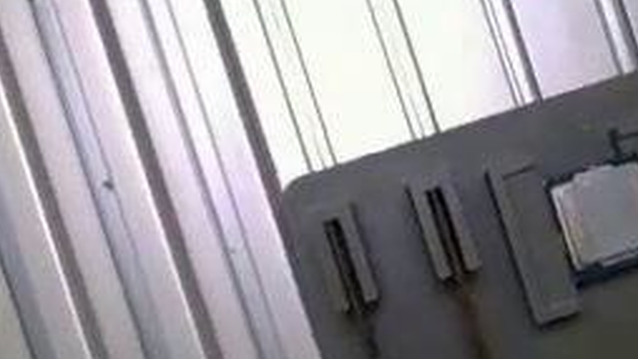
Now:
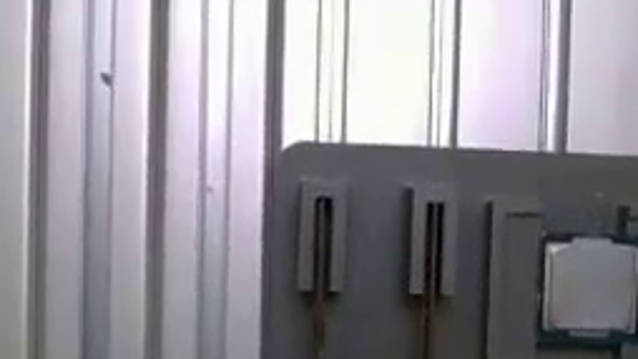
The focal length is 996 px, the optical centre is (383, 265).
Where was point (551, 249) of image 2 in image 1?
[556, 193]
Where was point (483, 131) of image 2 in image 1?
[460, 108]
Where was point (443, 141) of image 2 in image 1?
[426, 130]
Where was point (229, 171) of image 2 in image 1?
[244, 228]
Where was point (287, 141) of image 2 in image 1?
[285, 182]
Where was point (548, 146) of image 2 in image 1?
[524, 99]
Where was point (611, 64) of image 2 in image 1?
[555, 3]
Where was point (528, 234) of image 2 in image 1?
[530, 187]
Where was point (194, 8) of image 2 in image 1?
[162, 94]
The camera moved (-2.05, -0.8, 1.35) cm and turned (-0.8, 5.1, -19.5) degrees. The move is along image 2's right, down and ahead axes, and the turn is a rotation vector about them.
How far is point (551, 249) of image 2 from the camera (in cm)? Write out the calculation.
Same point in image 1: (556, 193)
Lens distortion: small
Corrected for the turn = (556, 193) rotated by (0.8, -5.1, 19.5) degrees = (484, 227)
Parallax in x = 484 - 551 = -67 px
Pixels from centre = 484 - 383 = 101 px
Depth = (focal length · move right - pixels from centre · move ahead) / parallax = (996 · (-2.05) - 101 · 1.35) / (-67) = (-2041.8 - 136.35) / (-67) = -2178.15 / (-67) = 32.5 cm
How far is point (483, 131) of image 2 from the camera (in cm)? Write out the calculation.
Same point in image 1: (460, 108)
Lens distortion: small
Corrected for the turn = (460, 108) rotated by (0.8, -5.1, 19.5) degrees = (423, 115)
Parallax in x = 423 - 483 = -60 px
Pixels from centre = 423 - 383 = 40 px
Depth = (focal length · move right - pixels from centre · move ahead) / parallax = (996 · (-2.05) - 40 · 1.35) / (-60) = (-2041.8 - 54) / (-60) = -2095.8 / (-60) = 34.9 cm
